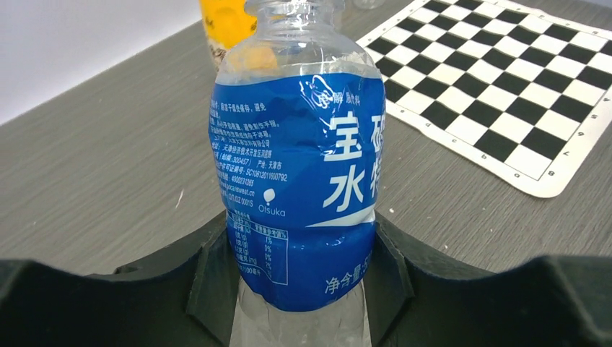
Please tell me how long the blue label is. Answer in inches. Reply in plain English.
The longest measurement of the blue label is around 2.8 inches.
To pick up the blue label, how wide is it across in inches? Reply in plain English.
The estimated width of the blue label is 1.9 inches.
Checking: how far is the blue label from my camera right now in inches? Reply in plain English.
The blue label sits 3.2 inches from the camera.
